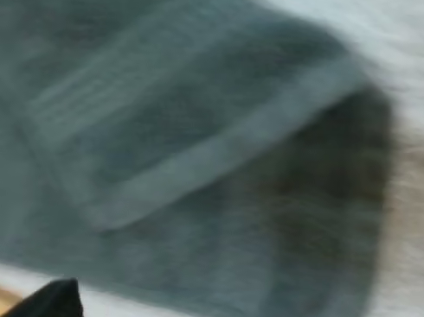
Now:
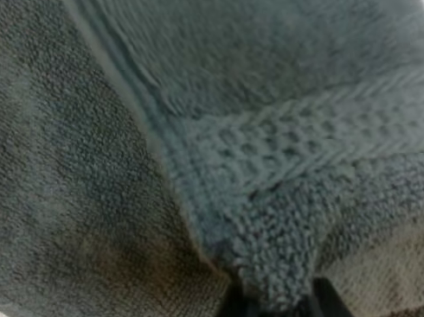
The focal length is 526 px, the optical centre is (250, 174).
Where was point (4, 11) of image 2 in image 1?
out of view
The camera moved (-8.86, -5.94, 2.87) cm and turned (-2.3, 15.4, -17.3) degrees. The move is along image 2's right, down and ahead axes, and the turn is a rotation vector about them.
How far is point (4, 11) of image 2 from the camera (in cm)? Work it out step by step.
Match in image 1: out of view, so can't triangulate
Depth: about 17.1 cm
